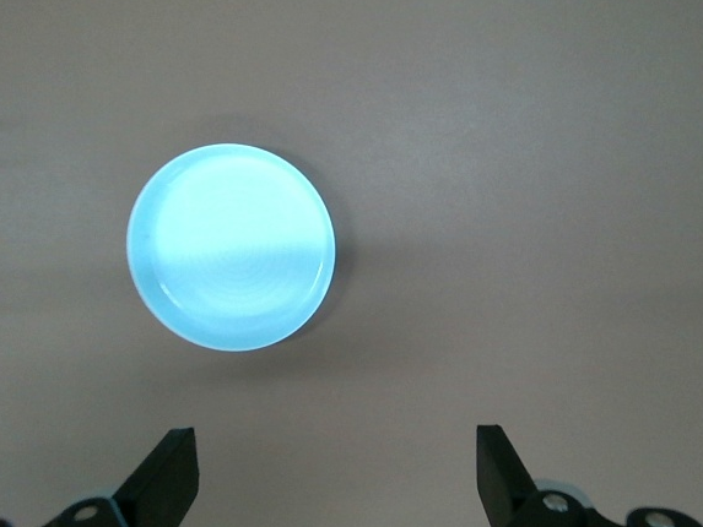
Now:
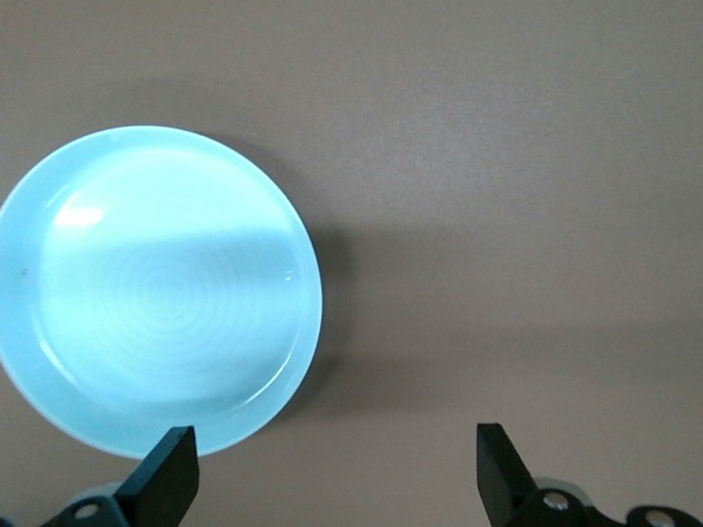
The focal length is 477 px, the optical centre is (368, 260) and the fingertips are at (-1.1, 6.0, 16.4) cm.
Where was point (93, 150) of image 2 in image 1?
[196, 159]
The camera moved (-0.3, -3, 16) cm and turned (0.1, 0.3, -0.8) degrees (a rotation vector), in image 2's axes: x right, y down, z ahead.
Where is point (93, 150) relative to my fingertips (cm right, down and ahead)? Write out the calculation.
In image 1: (196, 159)
Lens distortion: small
Corrected for the turn = (196, 159) rotated by (-0.1, -0.3, 0.8) degrees = (195, 157)
Shift in x = 195 - 93 = 102 px
Pixels from centre = 195 - 368 = -173 px
Depth = (focal length * move right - pixels from centre * move ahead) / shift = (477 * (-0.3) - (-173) * 16) / 102 = (-143.1 - (-2768)) / 102 = 2624.9 / 102 = 25.7 cm
Right of the camera ~ -15.0 cm
Down from the camera ~ -6.1 cm
From the fingertips = (right, down, depth) - fingertips = (-15.0, -6.1, 25.7) - (-1.1, 6.0, 16.4) = (-13.9, -12.1, 9.3) cm
Between the fingers? no
